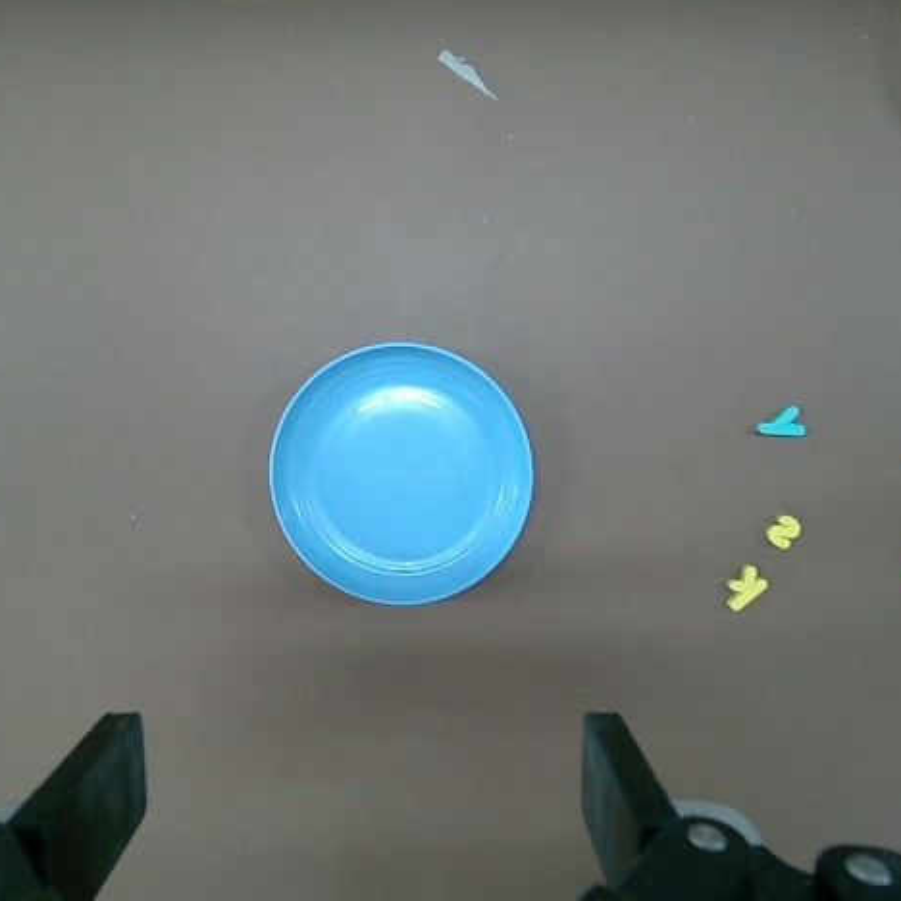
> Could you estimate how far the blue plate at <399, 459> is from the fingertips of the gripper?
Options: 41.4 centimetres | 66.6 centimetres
41.4 centimetres
